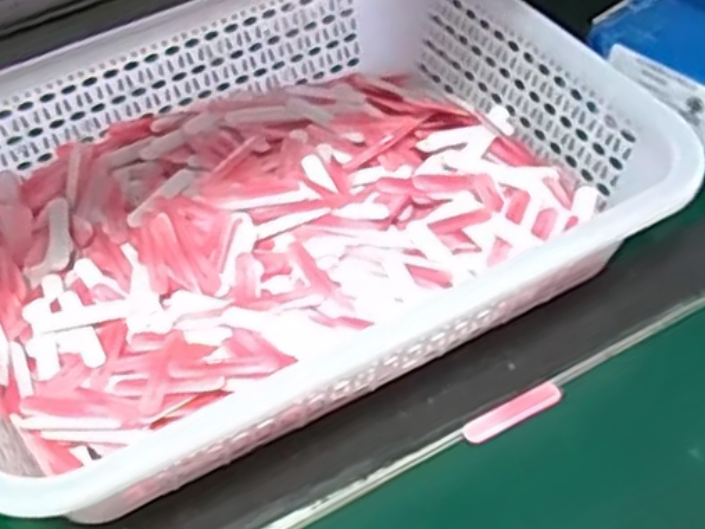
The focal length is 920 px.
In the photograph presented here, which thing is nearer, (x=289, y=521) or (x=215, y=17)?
(x=289, y=521)

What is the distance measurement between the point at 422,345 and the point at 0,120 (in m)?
0.264

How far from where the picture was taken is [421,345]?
0.426 meters

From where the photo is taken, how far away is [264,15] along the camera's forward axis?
549 millimetres

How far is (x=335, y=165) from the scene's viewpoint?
0.513 meters

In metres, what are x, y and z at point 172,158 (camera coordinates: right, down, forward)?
(-0.102, -0.060, 0.515)

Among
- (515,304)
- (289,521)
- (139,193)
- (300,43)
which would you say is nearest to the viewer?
(289,521)

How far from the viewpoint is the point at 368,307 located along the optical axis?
1.490 ft

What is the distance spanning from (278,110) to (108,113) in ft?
0.324

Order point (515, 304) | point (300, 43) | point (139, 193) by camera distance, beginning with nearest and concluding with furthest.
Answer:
1. point (515, 304)
2. point (139, 193)
3. point (300, 43)

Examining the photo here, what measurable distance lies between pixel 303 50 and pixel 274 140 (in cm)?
8.1

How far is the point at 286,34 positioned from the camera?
561 millimetres

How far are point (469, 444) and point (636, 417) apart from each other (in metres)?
0.077

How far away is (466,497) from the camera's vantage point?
1.340 ft

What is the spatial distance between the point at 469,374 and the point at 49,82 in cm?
27.9

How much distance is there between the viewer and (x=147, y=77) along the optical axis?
0.530m

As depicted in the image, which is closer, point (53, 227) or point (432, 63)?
point (53, 227)

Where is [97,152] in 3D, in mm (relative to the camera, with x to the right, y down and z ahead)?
(-146, -64, 514)

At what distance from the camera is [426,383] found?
1.464 ft

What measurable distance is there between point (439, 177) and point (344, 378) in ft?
0.465

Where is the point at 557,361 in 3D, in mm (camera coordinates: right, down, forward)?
(96, 46, 453)

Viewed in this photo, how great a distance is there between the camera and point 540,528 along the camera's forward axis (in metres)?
0.401

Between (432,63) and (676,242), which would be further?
(432,63)
